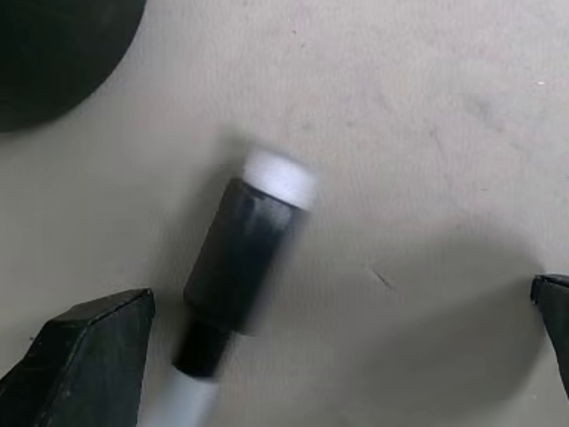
The depth of point 311,248 is 10 cm.
The distance between the lens and point 343,56 is 10 cm.
Seen from the camera, point 200,260 lies at a depth of 10 cm.
The distance between the lens and point 108,89 is 10 cm.
